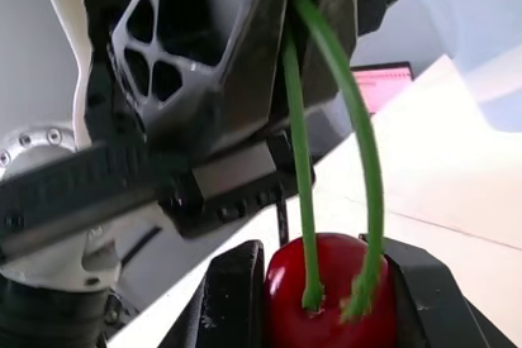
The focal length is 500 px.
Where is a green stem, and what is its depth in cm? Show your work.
Location: (312, 296)
Edge pixels: (291, 38), (313, 310)
Span in pixels = √((313 − 291)² + (310 − 38)²) = 273 px
Actual span ≈ 3.8 cm
Distance from the camera = focal length × actual span / span in pixels = 500 × 3.8 / 273 = 7.0 cm
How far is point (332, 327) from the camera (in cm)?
6.9
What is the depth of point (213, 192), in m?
0.111
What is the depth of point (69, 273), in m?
0.203
